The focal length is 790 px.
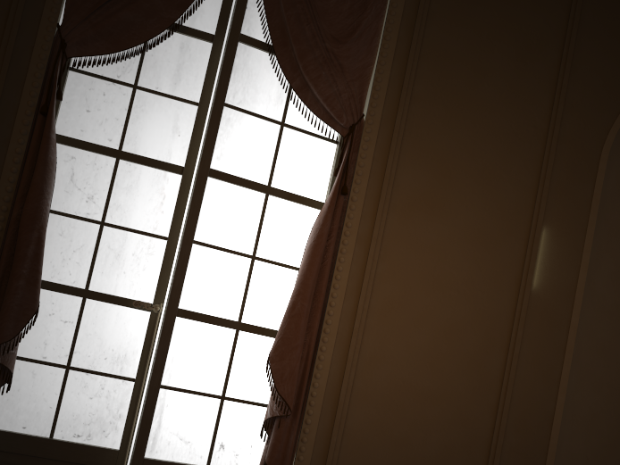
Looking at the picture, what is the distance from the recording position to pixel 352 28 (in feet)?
11.7

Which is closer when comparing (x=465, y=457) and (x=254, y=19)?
(x=465, y=457)

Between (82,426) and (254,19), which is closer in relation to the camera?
(82,426)

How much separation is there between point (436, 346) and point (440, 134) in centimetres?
93

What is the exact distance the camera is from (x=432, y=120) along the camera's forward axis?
350 centimetres

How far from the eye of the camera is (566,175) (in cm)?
335

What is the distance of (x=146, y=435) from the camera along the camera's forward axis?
327 centimetres

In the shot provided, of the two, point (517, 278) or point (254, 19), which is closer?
point (517, 278)

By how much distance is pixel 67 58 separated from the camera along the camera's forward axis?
330 cm

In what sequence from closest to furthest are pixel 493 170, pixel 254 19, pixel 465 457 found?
pixel 465 457 < pixel 493 170 < pixel 254 19

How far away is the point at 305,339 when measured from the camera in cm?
328

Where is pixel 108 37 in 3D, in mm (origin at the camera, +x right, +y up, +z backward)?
(-817, 791, -3364)

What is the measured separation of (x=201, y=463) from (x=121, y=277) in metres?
0.87

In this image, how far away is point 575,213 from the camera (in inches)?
130

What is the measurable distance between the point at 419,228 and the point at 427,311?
14.2 inches

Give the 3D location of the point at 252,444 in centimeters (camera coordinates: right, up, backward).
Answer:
(-26, -93, -345)

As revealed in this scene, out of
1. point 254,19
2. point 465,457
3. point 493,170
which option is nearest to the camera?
point 465,457

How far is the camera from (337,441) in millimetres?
3237

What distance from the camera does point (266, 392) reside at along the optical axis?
138 inches

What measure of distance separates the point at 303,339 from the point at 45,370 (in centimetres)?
109

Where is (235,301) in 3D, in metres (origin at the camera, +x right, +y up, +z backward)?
(-0.33, -0.30, -3.49)

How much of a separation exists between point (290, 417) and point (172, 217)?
102 cm

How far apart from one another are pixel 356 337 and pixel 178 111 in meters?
1.28
